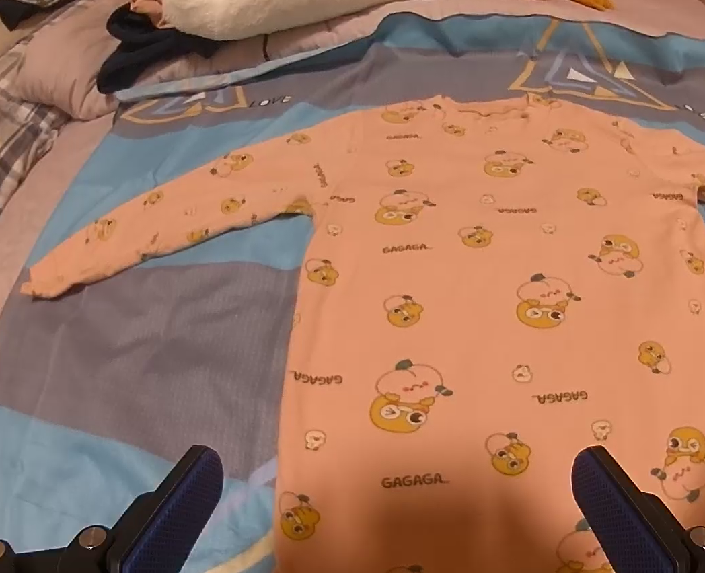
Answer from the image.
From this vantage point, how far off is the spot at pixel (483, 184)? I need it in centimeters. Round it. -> 34 centimetres.
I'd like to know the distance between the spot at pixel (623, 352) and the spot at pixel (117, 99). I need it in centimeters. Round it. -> 83 centimetres.
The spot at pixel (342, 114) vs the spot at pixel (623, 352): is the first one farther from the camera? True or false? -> True.
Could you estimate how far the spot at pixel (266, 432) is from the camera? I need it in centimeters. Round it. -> 24 centimetres.
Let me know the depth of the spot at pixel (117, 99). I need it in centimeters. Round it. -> 62 centimetres.
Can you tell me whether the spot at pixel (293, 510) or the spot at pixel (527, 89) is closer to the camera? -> The spot at pixel (293, 510).
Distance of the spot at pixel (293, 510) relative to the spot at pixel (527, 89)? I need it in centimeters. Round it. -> 50 centimetres.
